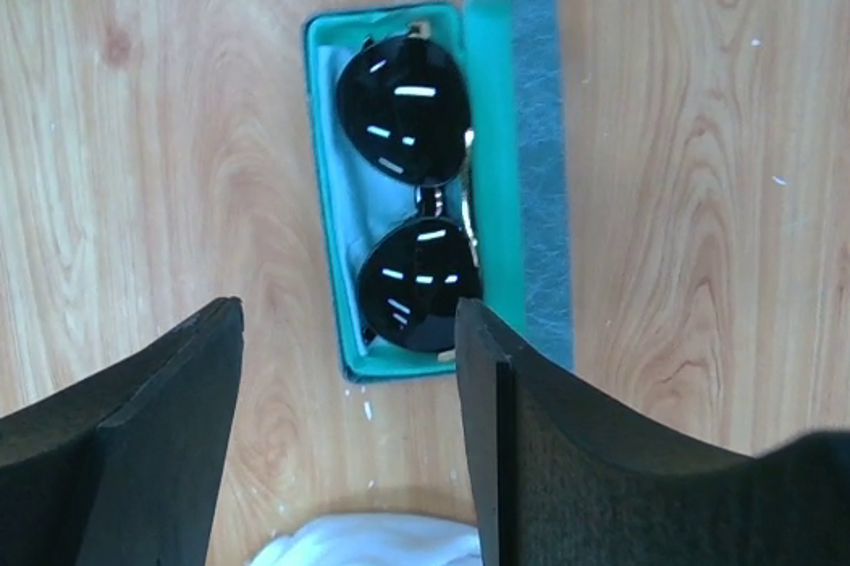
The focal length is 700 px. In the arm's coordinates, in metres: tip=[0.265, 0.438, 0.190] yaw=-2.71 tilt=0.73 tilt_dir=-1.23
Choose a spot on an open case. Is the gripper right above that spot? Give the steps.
Open case: pixel (332, 44)
Going straight down, the gripper lands at: (335, 220)
Error right in the picture ≈ -0.001 m
Error up in the picture ≈ 0.074 m
Picture right, in the arm's axes = (cos(yaw), sin(yaw)) = (cos(-2.71), sin(-2.71)) = (-0.908, -0.418)
Picture up, in the arm's axes = (-sin(yaw), cos(yaw)) = (0.418, -0.908)
Move = error right × picture right + error up × picture up = -0.001 × (-0.908, -0.418) + 0.074 × (0.418, -0.908) = (0.032, -0.067) m
New position = tip + move = (0.265, 0.438) + (0.032, -0.067) = (0.297, 0.371) m
Length of the move = √(0.032² + (-0.067)²) = 0.074 m
Lined up (within 0.02 m)? 0.074 ≥ 0.02, so no
